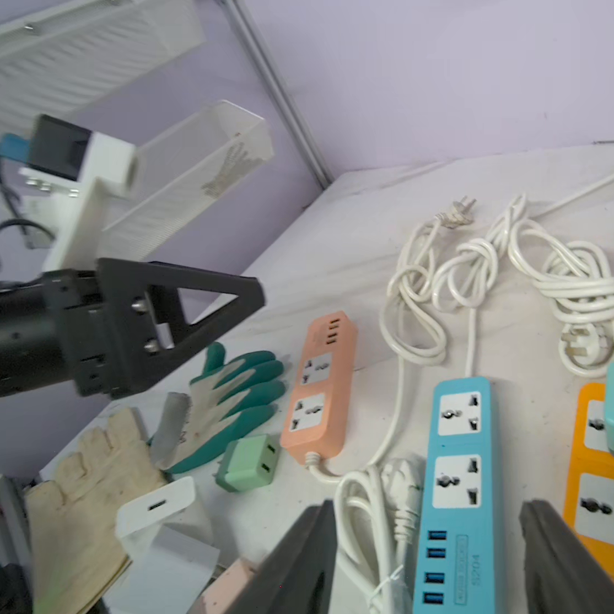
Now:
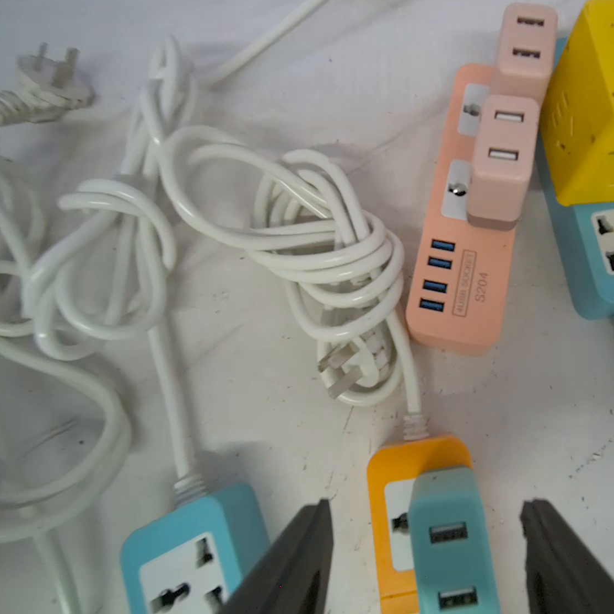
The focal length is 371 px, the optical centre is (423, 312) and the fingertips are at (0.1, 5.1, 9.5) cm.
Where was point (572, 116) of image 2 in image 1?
out of view
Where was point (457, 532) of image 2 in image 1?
out of view
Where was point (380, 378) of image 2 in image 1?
[598, 359]
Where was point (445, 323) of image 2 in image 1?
out of view
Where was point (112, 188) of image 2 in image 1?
[482, 242]
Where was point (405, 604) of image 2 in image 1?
[588, 466]
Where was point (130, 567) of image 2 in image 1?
[437, 395]
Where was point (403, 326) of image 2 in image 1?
out of view
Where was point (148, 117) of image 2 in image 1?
[506, 218]
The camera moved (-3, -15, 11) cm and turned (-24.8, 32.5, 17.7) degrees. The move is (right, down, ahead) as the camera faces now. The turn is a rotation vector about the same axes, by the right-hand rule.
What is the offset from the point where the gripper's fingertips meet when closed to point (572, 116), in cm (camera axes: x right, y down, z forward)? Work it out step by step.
Same point in image 1: out of view, so can't triangulate
Depth ≈ 17.6 cm
Right of the camera ≈ 7.1 cm
Down from the camera ≈ -8.7 cm
From the fingertips = (right, down, depth) − fingertips = (7.1, -8.7, 17.6) − (0.1, 5.1, 9.5) = (7.0, -13.8, 8.1) cm
Is that point where the fingertips would close? no
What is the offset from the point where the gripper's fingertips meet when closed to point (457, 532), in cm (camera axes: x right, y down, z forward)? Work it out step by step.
Same point in image 1: out of view, so can't triangulate
Depth ≈ 12.9 cm
Right of the camera ≈ 1.2 cm
Down from the camera ≈ 7.1 cm
From the fingertips = (right, down, depth) − fingertips = (1.2, 7.1, 12.9) − (0.1, 5.1, 9.5) = (1.1, 2.0, 3.4) cm
Is that point where the fingertips would close? no
